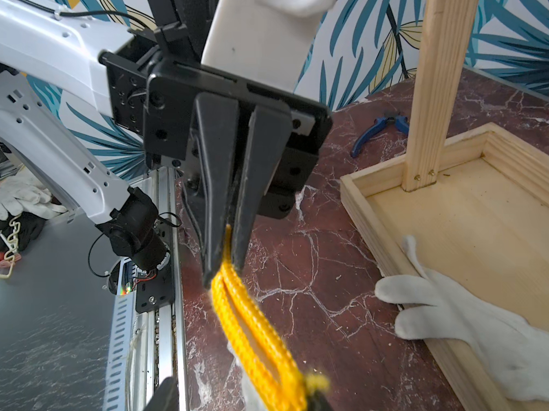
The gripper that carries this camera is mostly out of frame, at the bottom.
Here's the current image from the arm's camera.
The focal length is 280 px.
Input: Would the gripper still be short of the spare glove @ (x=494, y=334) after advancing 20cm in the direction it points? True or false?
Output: False
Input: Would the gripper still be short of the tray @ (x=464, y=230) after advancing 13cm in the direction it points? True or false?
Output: True
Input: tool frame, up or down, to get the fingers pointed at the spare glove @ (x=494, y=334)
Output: You'd move down.
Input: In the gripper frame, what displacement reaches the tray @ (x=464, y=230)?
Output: Go 31.6cm right, 8.0cm down and 28.3cm forward.
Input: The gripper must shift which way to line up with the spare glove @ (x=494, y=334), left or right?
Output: Right, I think.
